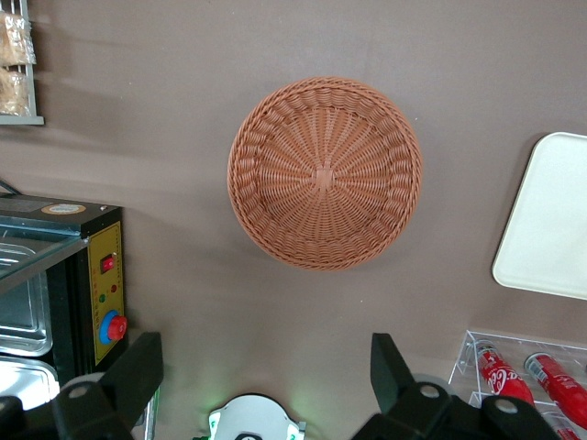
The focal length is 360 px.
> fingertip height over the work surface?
44.7 cm
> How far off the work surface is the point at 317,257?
4.3 cm
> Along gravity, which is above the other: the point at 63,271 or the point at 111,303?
the point at 63,271
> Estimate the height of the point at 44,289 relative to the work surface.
12.0 cm
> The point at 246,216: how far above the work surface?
5.0 cm
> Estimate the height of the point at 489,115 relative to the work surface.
0.0 cm
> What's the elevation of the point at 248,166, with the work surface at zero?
2.7 cm
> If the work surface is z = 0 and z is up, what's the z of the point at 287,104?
3.5 cm
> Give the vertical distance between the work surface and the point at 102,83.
0.0 cm
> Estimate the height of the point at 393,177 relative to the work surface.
1.6 cm
